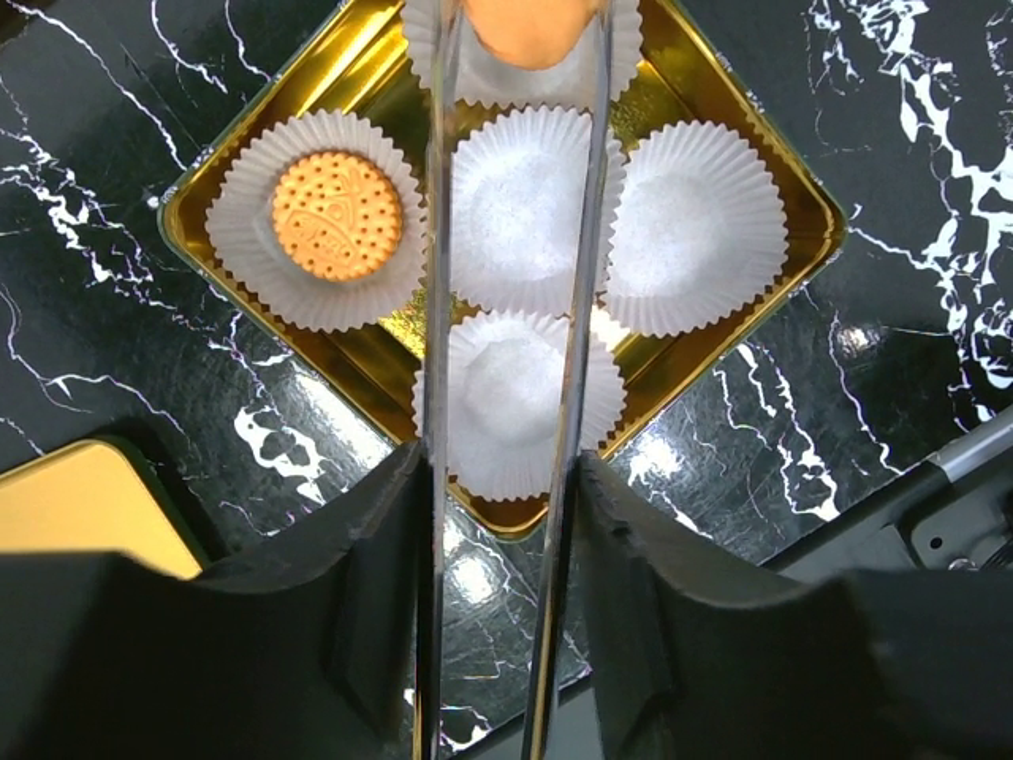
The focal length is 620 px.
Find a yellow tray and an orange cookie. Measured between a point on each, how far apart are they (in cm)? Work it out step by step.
Yellow tray: at (353, 67), depth ≈ 22.2 cm
Orange cookie: at (336, 212), depth ≈ 23.1 cm
Gap in the image plane ≈ 5.1 cm
Depth gap = 23.1 - 22.2 = 0.9 cm
Straight-line distance = sqrt(gap in the image plane^2 + depth gap^2) = sqrt(5.1^2 + 0.9^2) = 5.2 cm
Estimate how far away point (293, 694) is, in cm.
6.3
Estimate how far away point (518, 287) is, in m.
0.229
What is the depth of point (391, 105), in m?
0.236
